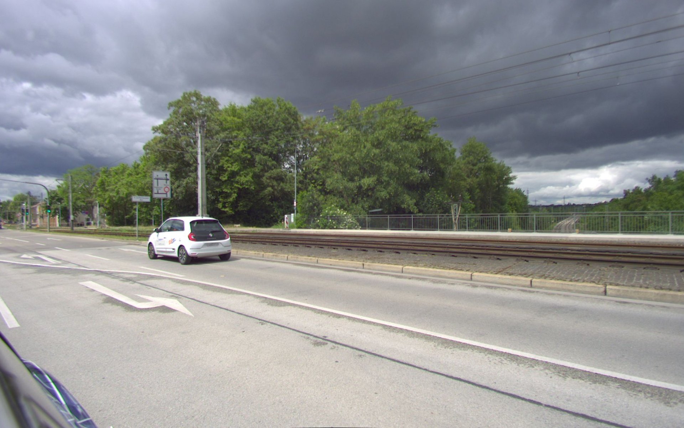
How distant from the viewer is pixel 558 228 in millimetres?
21378

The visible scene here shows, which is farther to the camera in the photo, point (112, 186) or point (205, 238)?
point (112, 186)

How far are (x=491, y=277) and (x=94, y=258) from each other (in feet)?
48.2

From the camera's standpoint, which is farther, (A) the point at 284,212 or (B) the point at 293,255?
(A) the point at 284,212

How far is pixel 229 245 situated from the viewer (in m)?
11.0

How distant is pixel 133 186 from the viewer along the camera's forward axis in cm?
5530

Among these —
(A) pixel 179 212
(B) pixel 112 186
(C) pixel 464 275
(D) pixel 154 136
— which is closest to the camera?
(C) pixel 464 275

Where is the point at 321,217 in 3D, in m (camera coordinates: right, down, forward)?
(-1.42, 0.45, 33.15)

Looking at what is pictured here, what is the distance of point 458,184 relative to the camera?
53459 mm

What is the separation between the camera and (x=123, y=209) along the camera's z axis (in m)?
72.3

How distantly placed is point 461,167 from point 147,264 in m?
49.0

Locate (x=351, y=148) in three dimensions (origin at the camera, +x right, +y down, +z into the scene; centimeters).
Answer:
(137, -583, 3347)

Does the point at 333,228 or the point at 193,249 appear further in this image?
the point at 333,228

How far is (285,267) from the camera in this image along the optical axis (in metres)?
11.0

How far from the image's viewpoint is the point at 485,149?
200ft

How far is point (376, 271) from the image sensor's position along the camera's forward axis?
9.66m

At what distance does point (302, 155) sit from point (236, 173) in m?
9.76

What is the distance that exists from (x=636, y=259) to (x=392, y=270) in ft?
22.0

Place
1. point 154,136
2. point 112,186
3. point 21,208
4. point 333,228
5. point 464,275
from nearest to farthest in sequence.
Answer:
point 464,275
point 333,228
point 154,136
point 21,208
point 112,186

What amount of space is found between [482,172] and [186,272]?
58003mm

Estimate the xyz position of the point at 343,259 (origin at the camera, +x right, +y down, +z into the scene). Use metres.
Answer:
(0.21, 1.41, 11.06)

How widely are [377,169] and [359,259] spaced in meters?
23.3

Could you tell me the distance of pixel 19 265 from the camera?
1208cm
